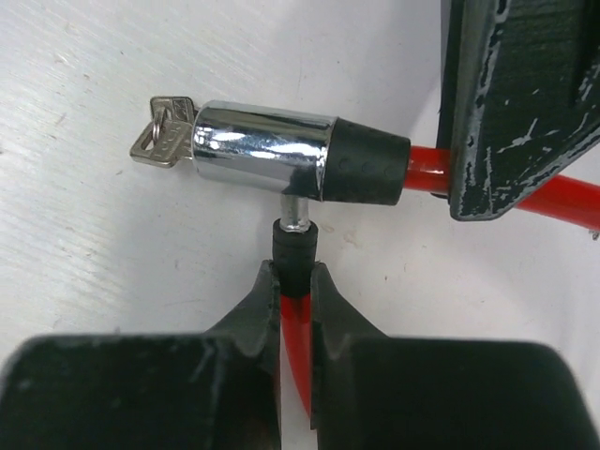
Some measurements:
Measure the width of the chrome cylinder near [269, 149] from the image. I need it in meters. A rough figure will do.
0.02 meters

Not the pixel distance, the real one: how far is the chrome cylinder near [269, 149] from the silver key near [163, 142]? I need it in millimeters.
47 millimeters

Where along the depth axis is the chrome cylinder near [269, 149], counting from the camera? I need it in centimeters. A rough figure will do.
10 centimeters

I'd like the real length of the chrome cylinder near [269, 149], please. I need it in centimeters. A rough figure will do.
4 centimeters

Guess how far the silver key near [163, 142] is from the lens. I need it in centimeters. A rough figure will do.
13 centimeters

